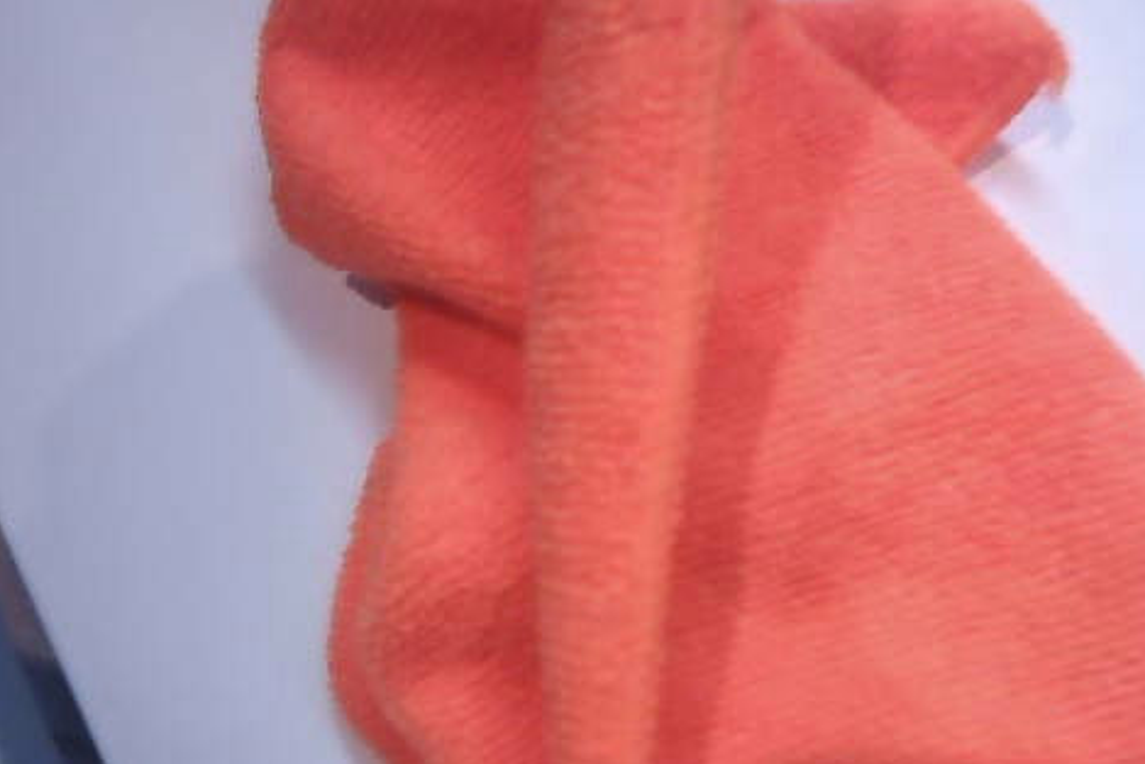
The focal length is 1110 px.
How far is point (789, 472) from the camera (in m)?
0.165
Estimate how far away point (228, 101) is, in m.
0.241
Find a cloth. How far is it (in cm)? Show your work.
Location: (792, 579)
Edge pixels: (363, 730), (1094, 326)
Size in pixels = sqrt((1094 - 363)^2 + (730 - 326)^2) = 835 px
Actual size ≈ 13.4 cm
Distance from the camera = focal length * actual size / size in pixels = 1110 * 13.4 / 835 = 17.8 cm
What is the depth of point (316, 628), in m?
0.204
